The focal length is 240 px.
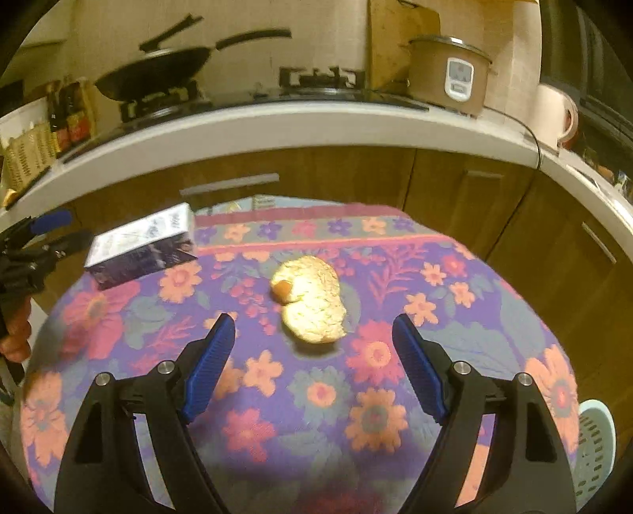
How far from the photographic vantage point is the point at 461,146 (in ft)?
1.14

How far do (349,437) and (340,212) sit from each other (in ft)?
0.77

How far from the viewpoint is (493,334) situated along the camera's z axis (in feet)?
0.53

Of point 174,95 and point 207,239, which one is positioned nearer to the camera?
point 207,239

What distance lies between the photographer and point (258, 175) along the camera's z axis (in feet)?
1.06

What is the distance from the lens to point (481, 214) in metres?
0.49

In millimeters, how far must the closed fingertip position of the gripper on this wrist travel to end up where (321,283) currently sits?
60

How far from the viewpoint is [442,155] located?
0.36m

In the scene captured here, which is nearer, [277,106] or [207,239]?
[207,239]

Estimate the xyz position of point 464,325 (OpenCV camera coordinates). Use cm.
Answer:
(12.4, 5.7, 17.0)

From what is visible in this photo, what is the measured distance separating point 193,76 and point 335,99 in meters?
0.39

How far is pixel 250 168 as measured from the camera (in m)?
0.31

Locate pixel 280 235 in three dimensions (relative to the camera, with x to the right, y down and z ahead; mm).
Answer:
(-38, -23, 257)

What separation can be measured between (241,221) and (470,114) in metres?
0.71

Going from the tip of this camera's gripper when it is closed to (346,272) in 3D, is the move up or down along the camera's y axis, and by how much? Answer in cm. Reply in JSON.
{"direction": "up", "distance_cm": 2.3}

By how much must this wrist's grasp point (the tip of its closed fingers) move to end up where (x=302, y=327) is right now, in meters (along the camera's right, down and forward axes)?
(-0.010, 0.011, 0.030)

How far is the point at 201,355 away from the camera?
8.0 centimetres

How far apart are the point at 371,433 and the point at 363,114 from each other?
35.0 cm

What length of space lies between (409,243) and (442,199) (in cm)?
27.0

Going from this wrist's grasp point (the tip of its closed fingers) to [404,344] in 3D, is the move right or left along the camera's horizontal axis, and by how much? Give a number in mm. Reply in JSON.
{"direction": "right", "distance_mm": 38}

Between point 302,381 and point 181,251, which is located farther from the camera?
point 181,251

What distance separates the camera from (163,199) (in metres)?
0.30

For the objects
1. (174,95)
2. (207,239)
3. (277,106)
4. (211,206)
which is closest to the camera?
(207,239)

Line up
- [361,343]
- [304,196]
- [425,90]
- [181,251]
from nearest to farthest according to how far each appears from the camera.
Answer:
[361,343] < [181,251] < [304,196] < [425,90]

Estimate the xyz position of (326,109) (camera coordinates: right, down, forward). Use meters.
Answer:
(0.014, -0.198, 0.283)

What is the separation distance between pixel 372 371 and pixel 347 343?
0.03m

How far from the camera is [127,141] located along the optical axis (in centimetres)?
23.6
